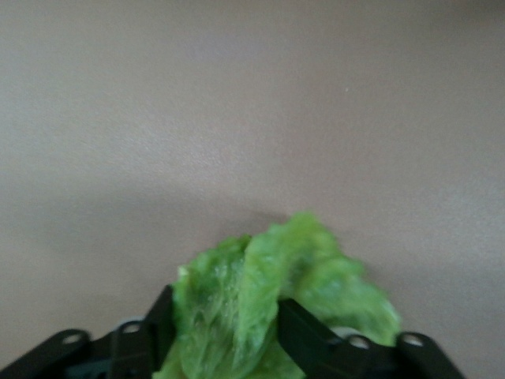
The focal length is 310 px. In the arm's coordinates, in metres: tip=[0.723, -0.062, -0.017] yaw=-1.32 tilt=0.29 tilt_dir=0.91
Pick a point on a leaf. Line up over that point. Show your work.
Leaf: at (268, 303)
Going straight down, the gripper lands at: (234, 302)
Gap right in the picture ≈ 0.024 m
Gap up in the picture ≈ 0.009 m
Picture right, in the arm's axes = (cos(yaw), sin(yaw)) = (cos(-1.32), sin(-1.32)) = (0.248, -0.969)
Picture up, in the arm's axes = (-sin(yaw), cos(yaw)) = (0.969, 0.248)
Move = gap right * picture right + gap up * picture up = 0.024 * (0.248, -0.969) + 0.009 * (0.969, 0.248) = (0.015, -0.021) m
Goal = tip + move = (0.723, -0.062) + (0.015, -0.021) = (0.738, -0.083) m
Distance to move = sqrt(0.015^2 + (-0.021)^2) = 0.026 m
Lined up before moving (within 0.02 m)? 0.026 >= 0.02, so no
